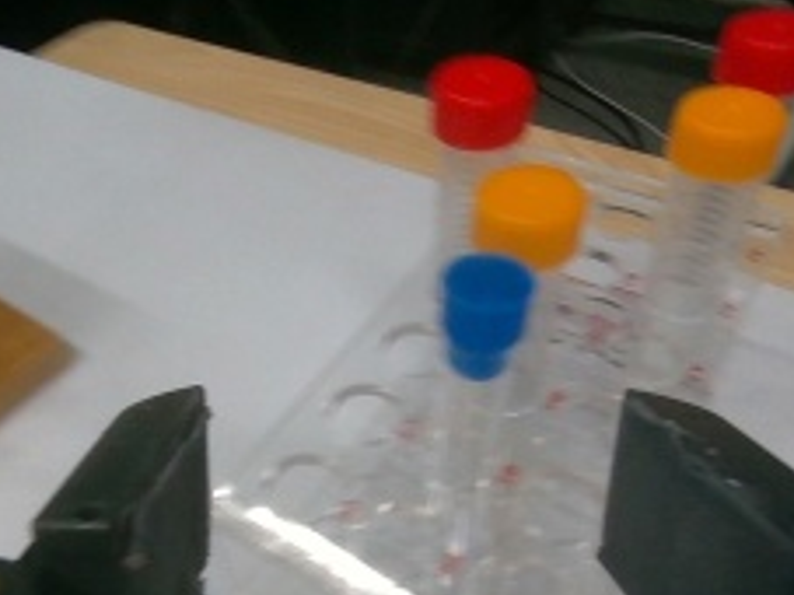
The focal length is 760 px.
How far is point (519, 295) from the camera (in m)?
0.129
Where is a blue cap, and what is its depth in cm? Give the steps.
Pixel: (487, 278)
Edges: (487, 253), (487, 376)
Size in the image = 376 - 253 = 123 px
Actual size ~ 2.2 cm
Distance = focal length * actual size / size in the image = 760 * 2.2 / 123 = 13.6 cm
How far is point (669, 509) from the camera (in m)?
0.084
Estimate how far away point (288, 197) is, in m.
0.360
